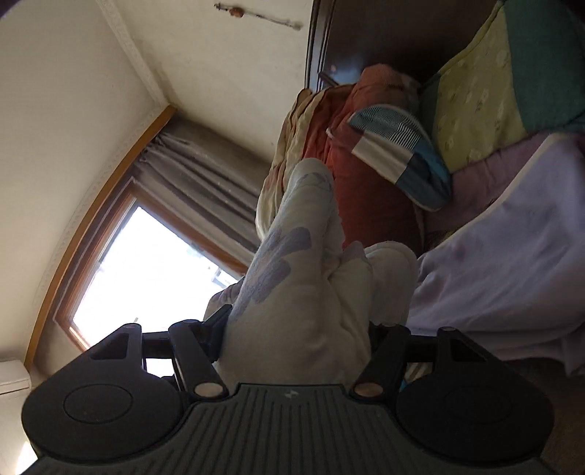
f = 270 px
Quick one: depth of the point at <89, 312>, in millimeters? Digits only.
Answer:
1944
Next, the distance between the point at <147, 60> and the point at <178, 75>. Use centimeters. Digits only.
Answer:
33.2
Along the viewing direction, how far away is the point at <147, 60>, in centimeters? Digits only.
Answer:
140.3
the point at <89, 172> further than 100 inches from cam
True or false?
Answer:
False.
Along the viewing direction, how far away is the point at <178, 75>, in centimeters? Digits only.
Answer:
143.7
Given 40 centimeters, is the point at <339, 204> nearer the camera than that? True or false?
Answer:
False.
